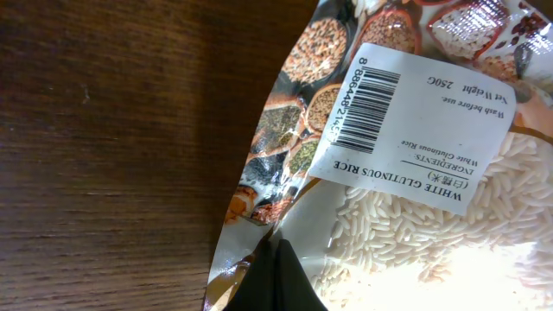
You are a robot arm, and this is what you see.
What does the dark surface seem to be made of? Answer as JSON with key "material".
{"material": "wood"}
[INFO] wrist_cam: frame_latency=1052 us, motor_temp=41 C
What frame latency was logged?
1052 us
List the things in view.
bag of white rice, brown wooden surface, dark gripper tip
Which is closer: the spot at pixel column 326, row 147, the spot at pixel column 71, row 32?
The spot at pixel column 71, row 32.
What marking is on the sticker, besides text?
a black barcode
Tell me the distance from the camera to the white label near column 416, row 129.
8.0 centimeters.
